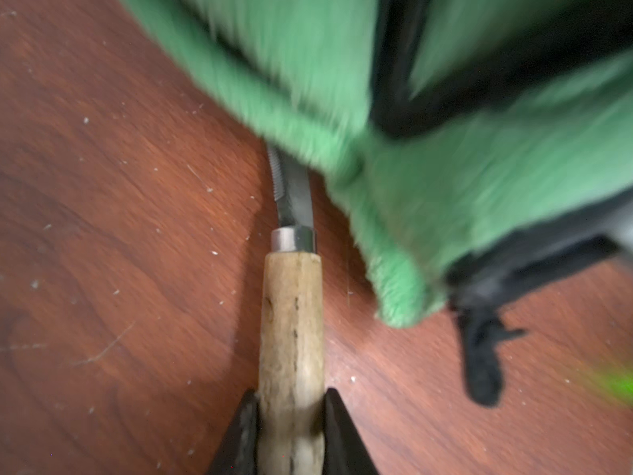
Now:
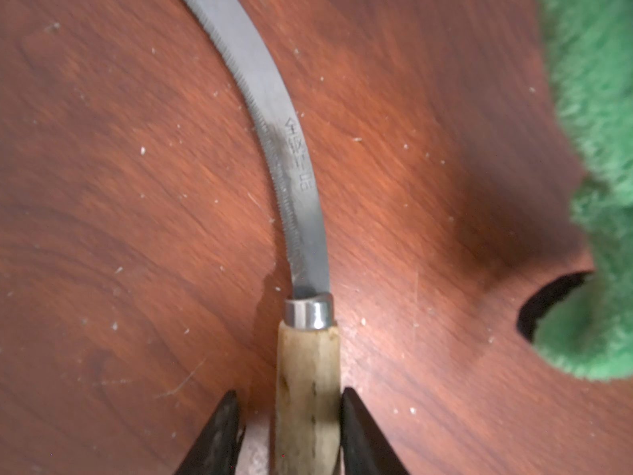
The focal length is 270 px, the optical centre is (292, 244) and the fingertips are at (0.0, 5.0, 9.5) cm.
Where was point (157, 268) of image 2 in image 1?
[89, 227]
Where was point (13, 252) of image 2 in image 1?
out of view
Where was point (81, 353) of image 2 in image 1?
out of view
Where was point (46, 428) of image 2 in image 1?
out of view
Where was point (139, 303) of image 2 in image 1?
[65, 261]
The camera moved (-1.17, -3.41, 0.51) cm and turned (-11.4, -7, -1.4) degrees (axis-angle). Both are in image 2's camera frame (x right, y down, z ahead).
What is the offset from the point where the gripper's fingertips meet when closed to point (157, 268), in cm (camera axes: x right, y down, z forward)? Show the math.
Same point in image 1: (89, 227)
Lens distortion: small
Without the rotation = (89, 227) rotated by (11.4, 7, 1.4) degrees = (132, 171)
Parallax in y = 171 - 268 = -97 px
Pixels from centre = 171 - 244 = -73 px
Depth = (focal length * move down - pixels from centre * move ahead) / parallax = (270 * (-3.41) - (-73) * 0.51) / (-97) = (-920.7 - (-37.23)) / (-97) = -883.47 / (-97) = 9.1 cm
Right of the camera = (x - centre x) * depth / focal length = (157 - 292) * 9.1 / 270 = -4.5 cm
Down from the camera = (y - centre y) * depth / focal length = (268 - 244) * 9.1 / 270 = 0.8 cm
Offset = (right, down, depth) - fingertips = (-4.5, 0.8, 9.1) - (0.0, 5.0, 9.5) = (-4.5, -4.2, -0.4) cm
Between the fingers? no
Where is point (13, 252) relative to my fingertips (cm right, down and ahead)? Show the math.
Same point in image 1: out of view, so can't triangulate
Depth by eye ≈ 8.6 cm
Right of the camera = (x - centre x) * depth / focal length = (13 - 292) * 8.6 / 270 = -8.9 cm
Down from the camera = (y - centre y) * depth / focal length = (252 - 244) * 8.6 / 270 = 0.3 cm
Offset = (right, down, depth) - fingertips = (-8.9, 0.3, 8.6) - (0.0, 5.0, 9.5) = (-8.9, -4.7, -0.9) cm
Between the fingers? no
